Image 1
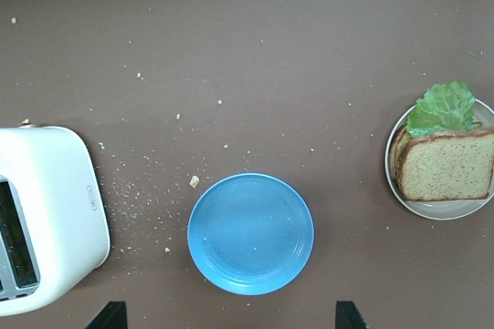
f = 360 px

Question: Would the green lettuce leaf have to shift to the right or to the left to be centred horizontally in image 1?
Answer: left

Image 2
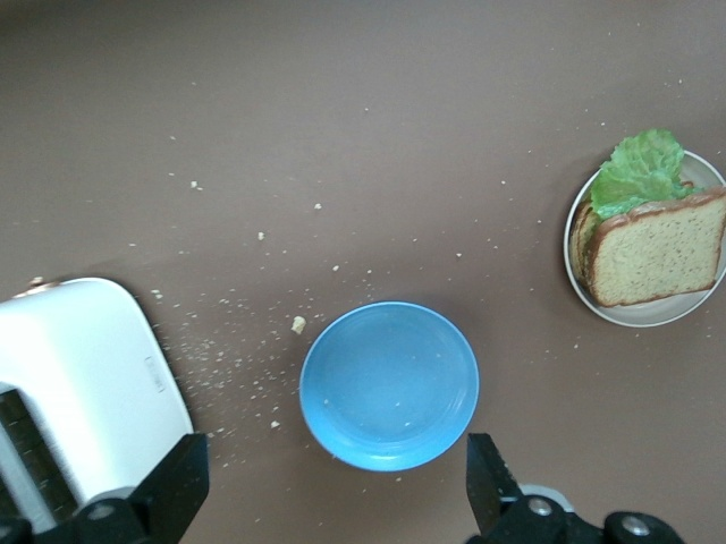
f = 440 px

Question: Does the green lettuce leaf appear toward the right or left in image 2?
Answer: right

